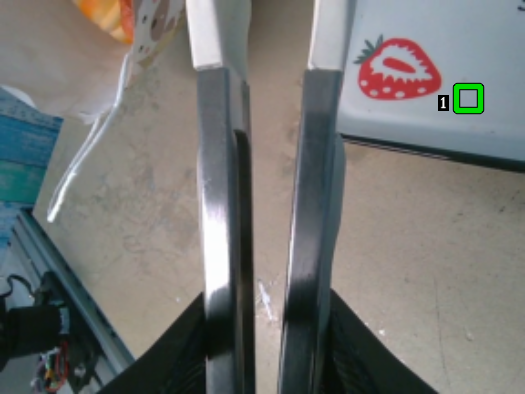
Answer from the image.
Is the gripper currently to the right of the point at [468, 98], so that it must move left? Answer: no
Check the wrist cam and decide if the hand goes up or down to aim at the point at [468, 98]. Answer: up
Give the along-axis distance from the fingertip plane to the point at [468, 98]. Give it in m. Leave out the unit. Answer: 0.137
